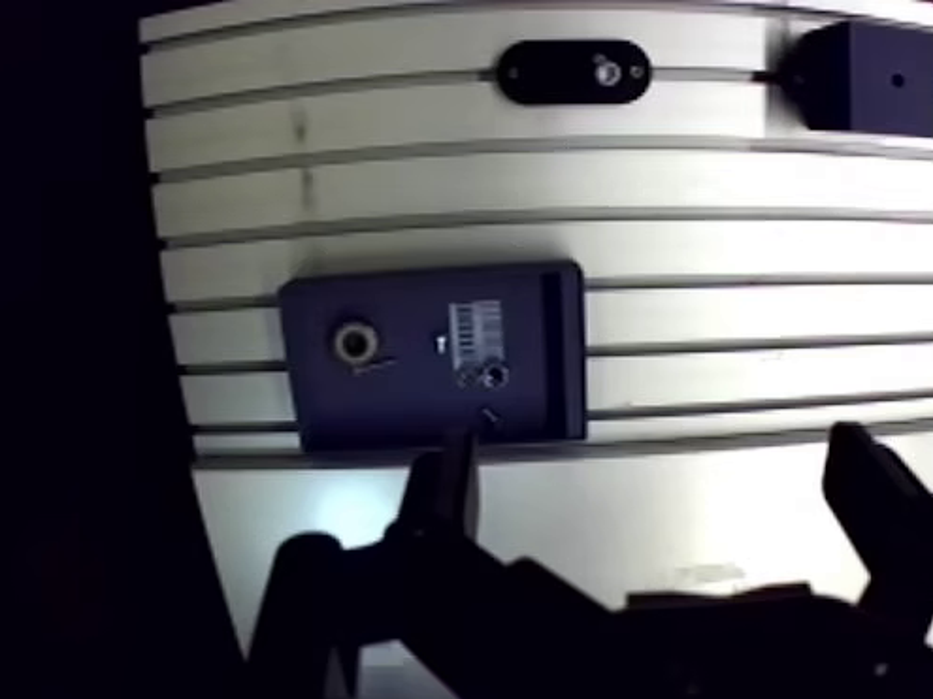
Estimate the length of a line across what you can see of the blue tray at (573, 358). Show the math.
Physical size ≈ 21.2 cm
Edges: (284, 365), (585, 348)
Size in pixels = √((585 - 284)² + (365 - 348)²) = 301 px
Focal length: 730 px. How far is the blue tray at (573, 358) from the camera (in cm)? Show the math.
Depth = focal length × physical size / size in pixels = 730 × 21.2 / 301 = 51.4 cm
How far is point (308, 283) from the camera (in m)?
0.482
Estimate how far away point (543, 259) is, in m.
0.507
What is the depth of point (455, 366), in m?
0.519
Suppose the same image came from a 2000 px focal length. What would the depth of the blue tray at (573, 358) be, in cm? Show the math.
Depth = focal length × physical size / size in pixels = 2000 × 21.2 / 301 = 140.9 cm
